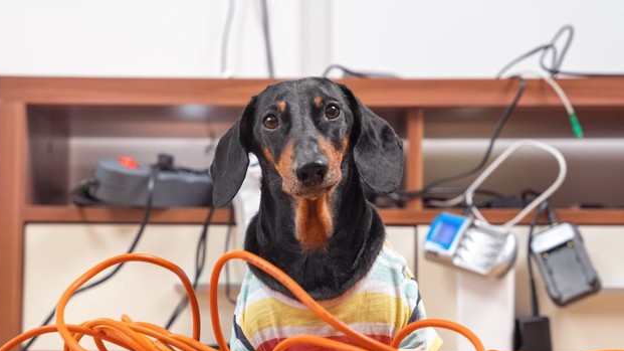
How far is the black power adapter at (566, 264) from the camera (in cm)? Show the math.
Endpoints: (548, 227), (579, 300)
True size ≈ 16.2 cm
Size in pixels = sqrt((579 - 548)^2 + (300 - 227)^2) = 79 px
Focal length ≈ 720 px
Distance = focal length * true size / size in pixels = 720 * 16.2 / 79 = 147.6 cm
